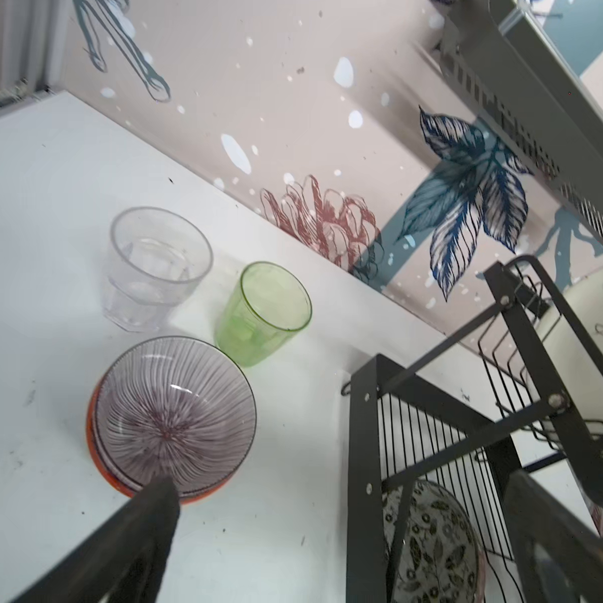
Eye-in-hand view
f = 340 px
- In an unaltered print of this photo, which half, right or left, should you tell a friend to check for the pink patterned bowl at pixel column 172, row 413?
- Left.
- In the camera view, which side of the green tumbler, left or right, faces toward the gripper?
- Right.
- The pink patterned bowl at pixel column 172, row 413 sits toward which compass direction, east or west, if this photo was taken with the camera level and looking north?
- West.
